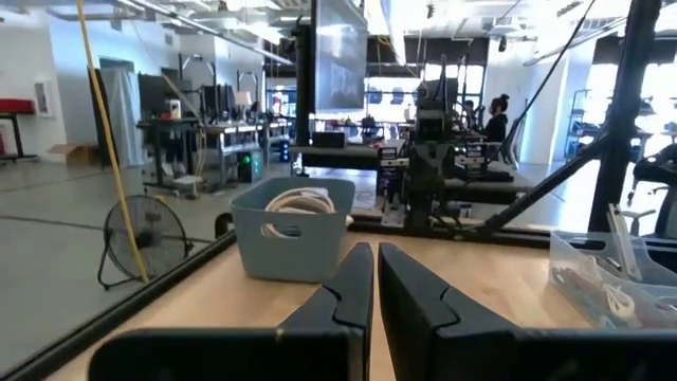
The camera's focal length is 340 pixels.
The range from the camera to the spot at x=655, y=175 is 860mm.
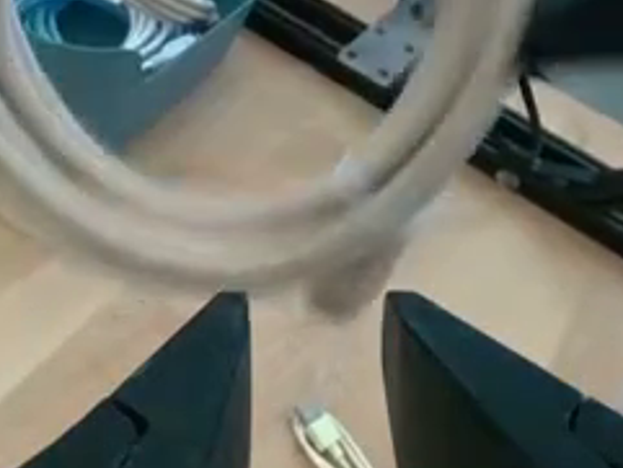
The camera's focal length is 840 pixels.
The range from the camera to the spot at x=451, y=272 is 596mm.
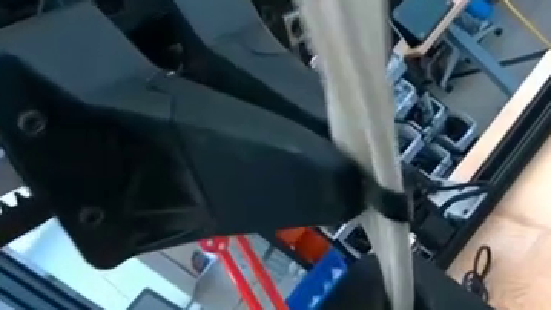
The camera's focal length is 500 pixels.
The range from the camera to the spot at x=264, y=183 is 91mm.
